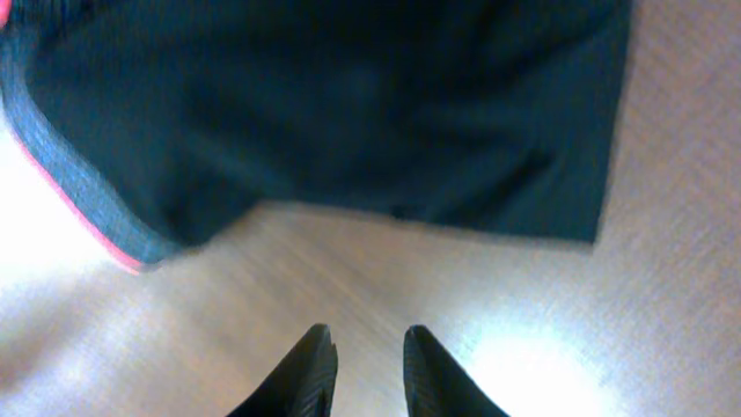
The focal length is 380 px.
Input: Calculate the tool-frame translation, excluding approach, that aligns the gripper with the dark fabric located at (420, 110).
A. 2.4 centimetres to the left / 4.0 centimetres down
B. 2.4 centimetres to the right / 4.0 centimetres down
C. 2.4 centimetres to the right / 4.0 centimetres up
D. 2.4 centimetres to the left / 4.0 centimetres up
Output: C
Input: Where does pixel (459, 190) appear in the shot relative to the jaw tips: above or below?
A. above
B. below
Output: A
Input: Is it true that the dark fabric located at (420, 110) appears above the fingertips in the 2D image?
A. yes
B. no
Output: A
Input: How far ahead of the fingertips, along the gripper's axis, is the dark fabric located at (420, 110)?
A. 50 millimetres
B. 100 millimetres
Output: B
